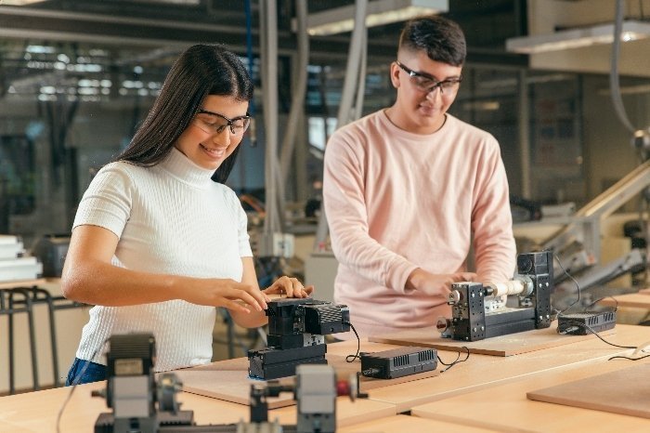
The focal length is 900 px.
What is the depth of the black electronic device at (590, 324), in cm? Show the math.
Endpoints: (557, 325), (616, 322)
Real size ≈ 16.9 cm
Size in the image = √((616 − 557)² + (325 − 322)²) = 59 px
Distance = focal length × real size ÷ size in the image = 900 × 16.9 ÷ 59 = 257.8 cm
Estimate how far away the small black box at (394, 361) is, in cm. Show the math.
Endpoints: (360, 368), (437, 357)
Real size ≈ 17.3 cm
Size in the image = √((437 − 360)² + (368 − 357)²) = 78 px
Distance = focal length × real size ÷ size in the image = 900 × 17.3 ÷ 78 = 199.6 cm
